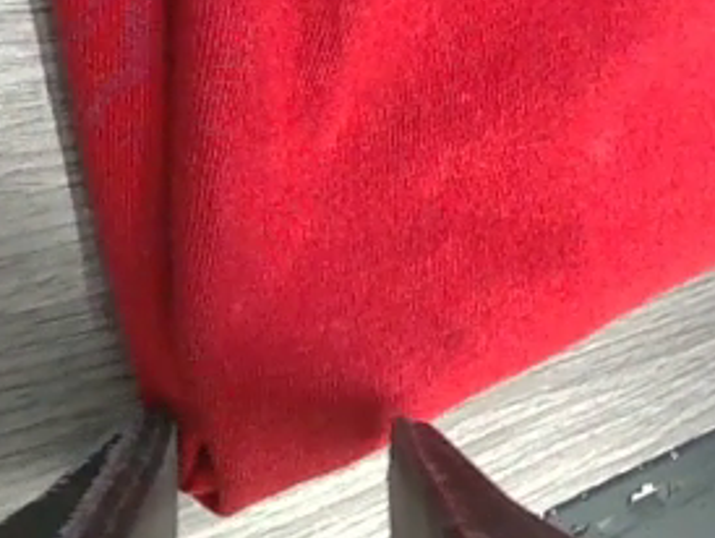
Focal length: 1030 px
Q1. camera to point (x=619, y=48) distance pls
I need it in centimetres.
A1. around 18.2 cm

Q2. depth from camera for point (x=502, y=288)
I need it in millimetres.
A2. around 174 mm

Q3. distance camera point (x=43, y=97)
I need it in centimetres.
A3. around 12.4 cm

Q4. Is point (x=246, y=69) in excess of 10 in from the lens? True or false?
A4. false

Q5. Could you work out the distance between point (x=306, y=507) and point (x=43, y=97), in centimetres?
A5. around 8.9 cm

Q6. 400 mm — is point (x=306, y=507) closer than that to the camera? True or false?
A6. true

